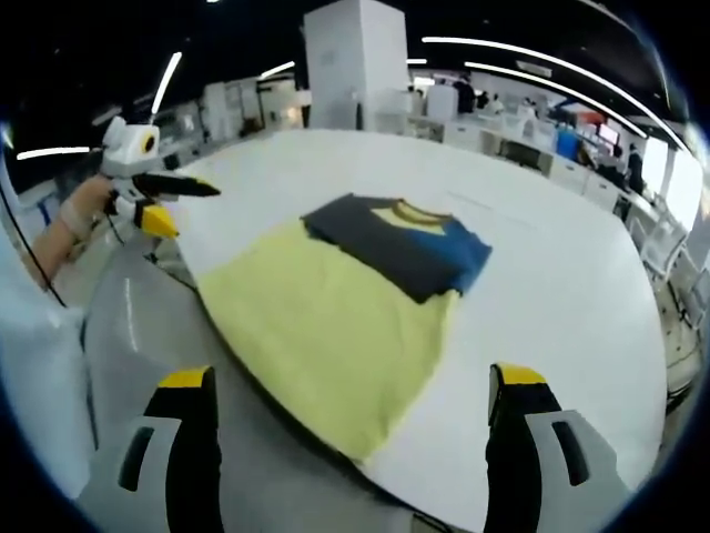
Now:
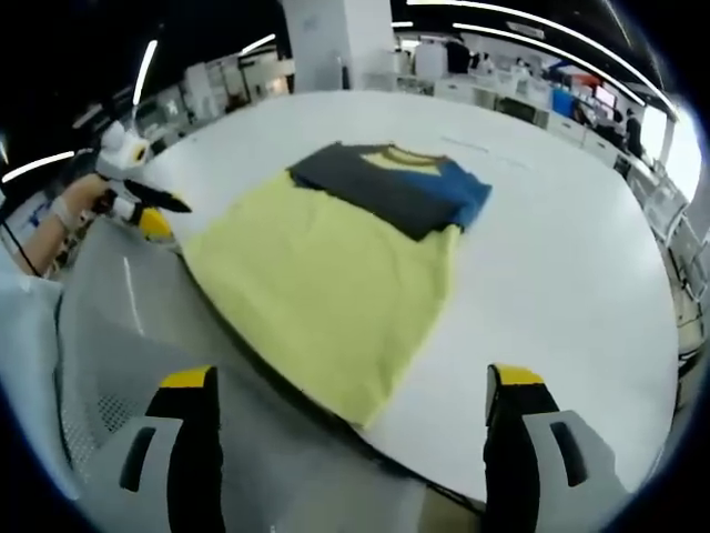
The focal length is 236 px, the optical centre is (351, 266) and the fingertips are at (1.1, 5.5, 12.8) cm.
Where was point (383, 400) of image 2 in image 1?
[381, 442]
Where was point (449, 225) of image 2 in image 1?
[449, 290]
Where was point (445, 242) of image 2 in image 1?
[444, 306]
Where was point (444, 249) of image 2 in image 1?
[443, 313]
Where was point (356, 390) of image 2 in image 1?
[357, 432]
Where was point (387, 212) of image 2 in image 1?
[393, 273]
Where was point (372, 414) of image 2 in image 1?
[370, 453]
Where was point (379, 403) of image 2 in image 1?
[377, 444]
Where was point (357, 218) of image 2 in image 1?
[366, 276]
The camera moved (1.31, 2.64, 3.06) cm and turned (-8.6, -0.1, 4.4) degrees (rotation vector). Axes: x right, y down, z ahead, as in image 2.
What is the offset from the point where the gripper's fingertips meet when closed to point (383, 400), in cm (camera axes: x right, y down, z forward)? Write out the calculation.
Same point in image 1: (381, 442)
Lens distortion: too large to triangulate
Depth by eye ≈ 15.9 cm
Right of the camera ≈ 2.4 cm
Down from the camera ≈ 10.3 cm
From the fingertips = (right, down, depth) - fingertips = (2.4, 10.3, 15.9) - (1.1, 5.5, 12.8) = (1.3, 4.8, 3.1) cm
Between the fingers? no
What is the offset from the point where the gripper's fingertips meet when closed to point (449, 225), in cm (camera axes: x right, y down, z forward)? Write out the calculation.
Same point in image 1: (449, 290)
Lens distortion: too large to triangulate
Depth by eye ≈ 26.7 cm
Right of the camera ≈ 12.0 cm
Down from the camera ≈ -4.9 cm
From the fingertips = (right, down, depth) - fingertips = (12.0, -4.9, 26.7) - (1.1, 5.5, 12.8) = (10.9, -10.4, 13.9) cm
Between the fingers? no
